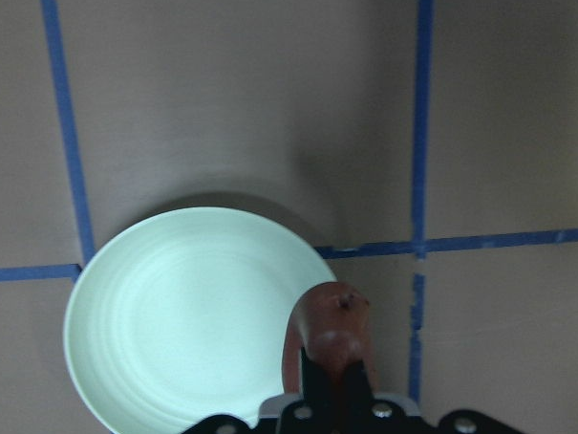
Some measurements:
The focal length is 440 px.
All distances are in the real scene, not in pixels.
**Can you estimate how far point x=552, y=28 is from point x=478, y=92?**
Around 2.6 inches

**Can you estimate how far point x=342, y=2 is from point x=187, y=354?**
Around 11.0 inches

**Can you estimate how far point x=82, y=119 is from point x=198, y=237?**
Around 4.4 inches

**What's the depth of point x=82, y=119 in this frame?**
Around 12.0 inches

